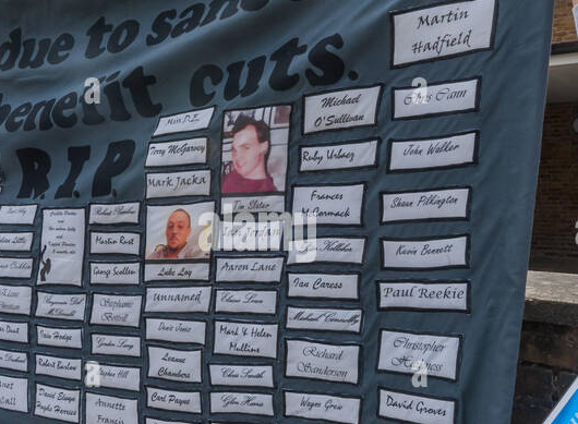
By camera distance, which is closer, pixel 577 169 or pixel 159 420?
pixel 159 420

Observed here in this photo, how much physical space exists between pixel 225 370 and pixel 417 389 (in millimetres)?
647

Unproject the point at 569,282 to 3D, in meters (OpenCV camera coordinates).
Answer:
(0.83, 0.22, 2.01)

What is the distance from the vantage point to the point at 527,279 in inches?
72.5

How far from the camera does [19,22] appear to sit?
9.23 feet

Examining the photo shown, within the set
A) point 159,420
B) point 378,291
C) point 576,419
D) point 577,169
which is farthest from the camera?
point 577,169

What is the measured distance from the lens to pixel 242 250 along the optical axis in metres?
2.12

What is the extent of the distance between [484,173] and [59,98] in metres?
1.67

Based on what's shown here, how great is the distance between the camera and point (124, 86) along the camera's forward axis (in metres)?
2.43

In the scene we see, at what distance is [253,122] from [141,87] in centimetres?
52

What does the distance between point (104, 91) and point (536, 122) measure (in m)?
1.53

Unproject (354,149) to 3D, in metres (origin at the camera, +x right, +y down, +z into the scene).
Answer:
(0.18, -0.17, 1.94)

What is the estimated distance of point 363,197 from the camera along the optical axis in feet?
6.27

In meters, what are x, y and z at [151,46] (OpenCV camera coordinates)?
(-0.49, -0.58, 2.43)

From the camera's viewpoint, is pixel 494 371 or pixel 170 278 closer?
pixel 494 371

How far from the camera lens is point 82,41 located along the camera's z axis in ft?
8.62

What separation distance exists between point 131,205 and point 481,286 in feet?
4.14

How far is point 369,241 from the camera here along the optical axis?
190cm

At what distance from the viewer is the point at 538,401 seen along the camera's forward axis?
1791mm

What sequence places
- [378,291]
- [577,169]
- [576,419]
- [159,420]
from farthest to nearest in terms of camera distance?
1. [577,169]
2. [159,420]
3. [378,291]
4. [576,419]

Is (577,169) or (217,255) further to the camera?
(577,169)

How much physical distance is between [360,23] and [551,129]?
46.3ft

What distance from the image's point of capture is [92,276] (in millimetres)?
2434
